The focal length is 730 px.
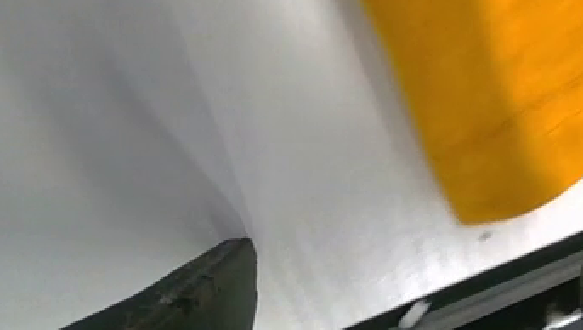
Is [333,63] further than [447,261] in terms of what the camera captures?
No

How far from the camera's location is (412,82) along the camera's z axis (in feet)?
0.457

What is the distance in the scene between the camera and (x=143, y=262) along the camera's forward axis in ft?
0.509

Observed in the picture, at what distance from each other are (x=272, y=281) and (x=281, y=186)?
0.077 ft

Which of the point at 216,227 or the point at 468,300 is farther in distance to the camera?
the point at 468,300

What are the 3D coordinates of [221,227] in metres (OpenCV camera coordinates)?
(-0.013, 0.013, 0.154)

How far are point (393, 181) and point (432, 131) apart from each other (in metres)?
0.016

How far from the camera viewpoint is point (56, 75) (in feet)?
0.443

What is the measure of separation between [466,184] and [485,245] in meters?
0.023

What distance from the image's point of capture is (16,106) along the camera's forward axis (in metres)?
0.137

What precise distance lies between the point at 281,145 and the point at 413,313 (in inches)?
2.26

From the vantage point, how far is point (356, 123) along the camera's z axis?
0.147 m

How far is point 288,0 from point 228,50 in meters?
0.014

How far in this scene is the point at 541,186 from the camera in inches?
6.00

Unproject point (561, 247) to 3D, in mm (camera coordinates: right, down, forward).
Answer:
(66, 20, 171)

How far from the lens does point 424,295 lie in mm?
170

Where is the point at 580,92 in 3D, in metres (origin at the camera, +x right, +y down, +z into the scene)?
(0.060, -0.015, 0.145)

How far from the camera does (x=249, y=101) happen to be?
0.465 ft

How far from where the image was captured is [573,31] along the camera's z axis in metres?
0.139

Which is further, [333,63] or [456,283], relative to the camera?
[456,283]

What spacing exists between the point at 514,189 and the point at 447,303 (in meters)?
0.037
